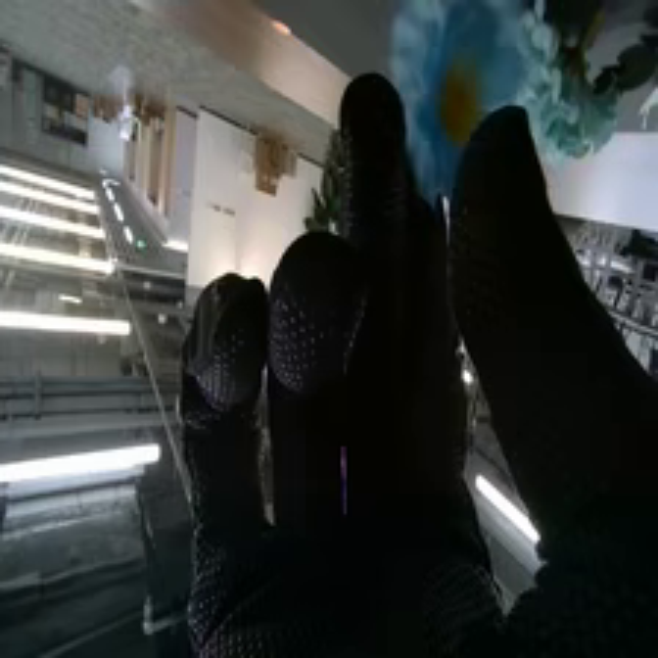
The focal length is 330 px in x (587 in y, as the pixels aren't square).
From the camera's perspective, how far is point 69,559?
2743mm

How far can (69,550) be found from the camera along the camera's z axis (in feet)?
9.148

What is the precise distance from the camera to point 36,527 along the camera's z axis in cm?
284.6

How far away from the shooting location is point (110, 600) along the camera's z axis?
2.632 meters

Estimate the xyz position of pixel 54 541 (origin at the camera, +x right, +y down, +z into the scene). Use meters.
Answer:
(-2.359, 1.023, 2.798)

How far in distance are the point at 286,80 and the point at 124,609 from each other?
3.133 metres

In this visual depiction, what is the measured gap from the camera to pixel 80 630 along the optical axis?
2.450 metres

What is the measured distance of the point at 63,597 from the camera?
2549 millimetres

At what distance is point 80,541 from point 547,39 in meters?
3.727

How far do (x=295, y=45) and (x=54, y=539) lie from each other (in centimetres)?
365.5

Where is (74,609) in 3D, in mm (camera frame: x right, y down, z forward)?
(-1966, 1210, 2518)

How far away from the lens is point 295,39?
255 mm

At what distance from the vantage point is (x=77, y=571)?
270.1cm

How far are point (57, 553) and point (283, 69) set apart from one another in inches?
138.86
